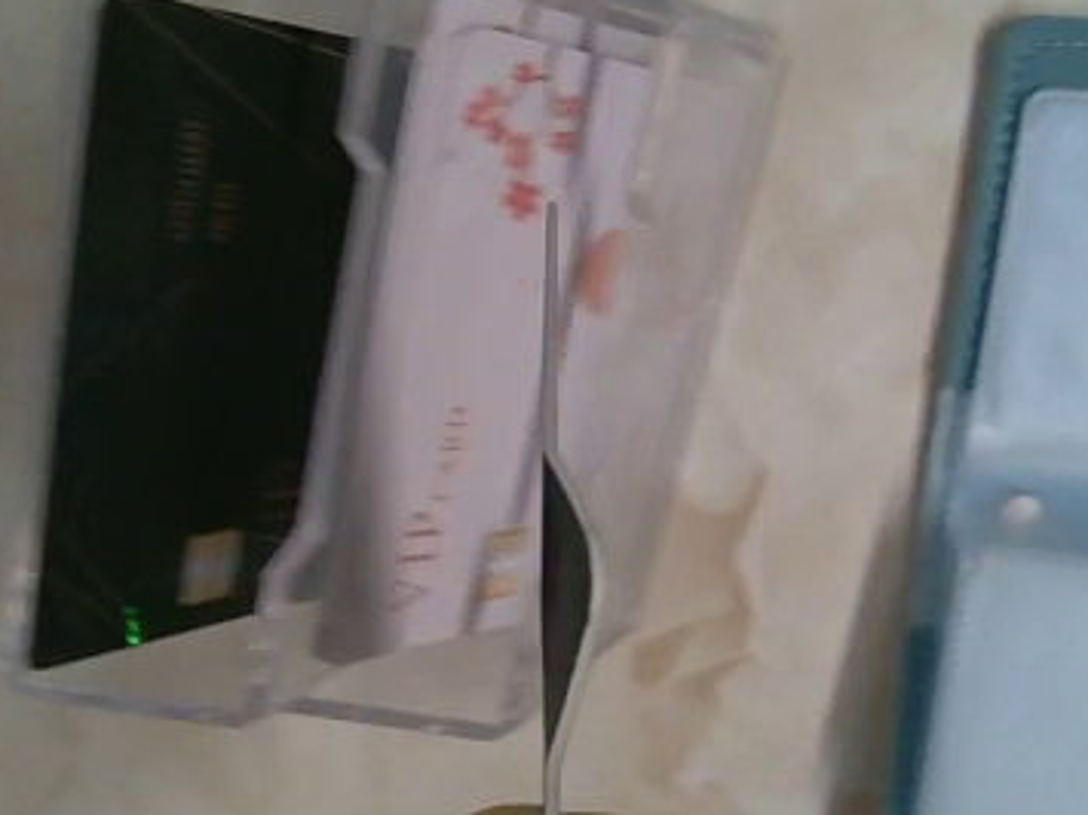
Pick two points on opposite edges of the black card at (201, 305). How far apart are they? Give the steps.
Real size ≈ 8.4 cm
Edge pixels: (163, 638), (236, 14)
Size in the image = √((236 − 163)² + (638 − 14)²) = 628 px
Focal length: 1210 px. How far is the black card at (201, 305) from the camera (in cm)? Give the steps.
Depth = focal length × real size ÷ size in the image = 1210 × 8.4 ÷ 628 = 16.2 cm
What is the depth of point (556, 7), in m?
0.15
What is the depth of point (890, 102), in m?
0.19
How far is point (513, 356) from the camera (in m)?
0.17
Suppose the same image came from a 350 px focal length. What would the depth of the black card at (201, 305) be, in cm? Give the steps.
Depth = focal length × real size ÷ size in the image = 350 × 8.4 ÷ 628 = 4.7 cm
